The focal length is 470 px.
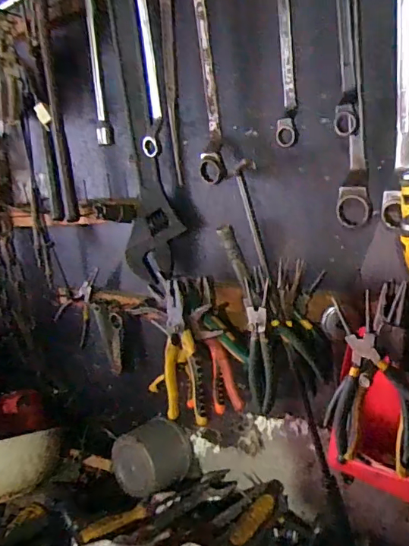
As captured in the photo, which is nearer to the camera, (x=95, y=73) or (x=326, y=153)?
(x=326, y=153)

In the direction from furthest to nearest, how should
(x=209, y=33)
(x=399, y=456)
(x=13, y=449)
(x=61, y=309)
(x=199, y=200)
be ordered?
(x=61, y=309) > (x=13, y=449) > (x=199, y=200) > (x=209, y=33) > (x=399, y=456)

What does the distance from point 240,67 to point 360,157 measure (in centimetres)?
20.5

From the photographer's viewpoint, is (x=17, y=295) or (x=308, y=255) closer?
(x=308, y=255)

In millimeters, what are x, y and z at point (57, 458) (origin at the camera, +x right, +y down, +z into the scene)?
(-272, 343, 890)

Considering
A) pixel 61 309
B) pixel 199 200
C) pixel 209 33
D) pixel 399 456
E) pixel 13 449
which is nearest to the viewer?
pixel 399 456

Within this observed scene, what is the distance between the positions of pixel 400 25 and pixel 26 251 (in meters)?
0.79

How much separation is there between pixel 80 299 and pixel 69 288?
1.82 inches

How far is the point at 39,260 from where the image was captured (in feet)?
2.94

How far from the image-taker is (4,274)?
97.1 centimetres

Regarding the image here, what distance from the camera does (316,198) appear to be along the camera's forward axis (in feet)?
1.95

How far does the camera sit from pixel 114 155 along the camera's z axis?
2.453ft

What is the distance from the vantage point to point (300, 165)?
60.0 centimetres

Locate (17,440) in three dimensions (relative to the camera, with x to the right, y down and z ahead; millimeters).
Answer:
(-327, 294, 845)

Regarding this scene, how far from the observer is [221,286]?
0.68 meters

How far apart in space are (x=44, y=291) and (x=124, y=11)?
60.1cm

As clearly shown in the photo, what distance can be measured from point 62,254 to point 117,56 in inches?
14.93

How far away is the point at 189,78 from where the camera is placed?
64.8 cm

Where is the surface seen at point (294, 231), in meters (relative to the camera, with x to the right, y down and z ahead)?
(0.120, -0.055, 0.615)

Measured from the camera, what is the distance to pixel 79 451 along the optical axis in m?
0.92

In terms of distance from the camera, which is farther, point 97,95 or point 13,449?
point 13,449

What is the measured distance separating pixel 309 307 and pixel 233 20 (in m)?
0.37

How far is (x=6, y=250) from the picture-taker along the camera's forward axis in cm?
95.6
